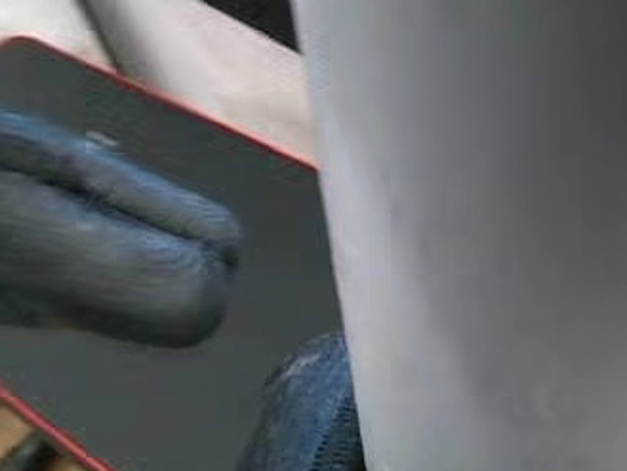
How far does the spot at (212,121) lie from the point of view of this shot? 64.3 centimetres
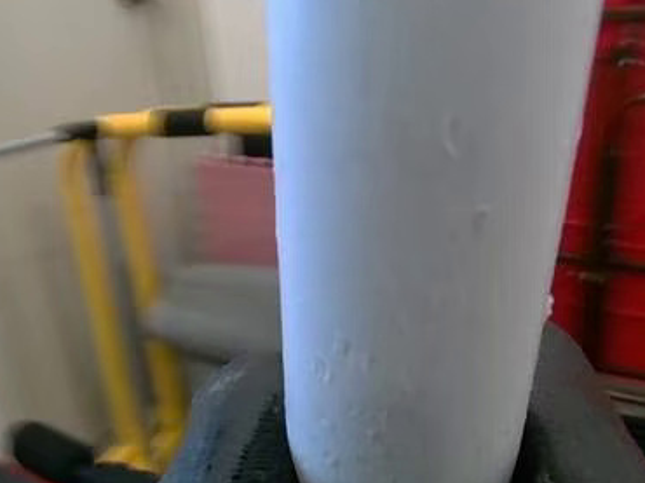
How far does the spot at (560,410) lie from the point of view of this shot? 6.8 centimetres
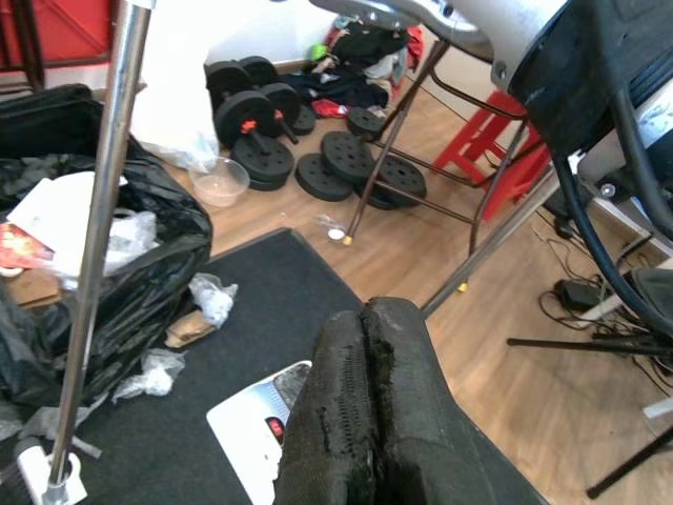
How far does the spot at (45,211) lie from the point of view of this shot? 69.3 centimetres
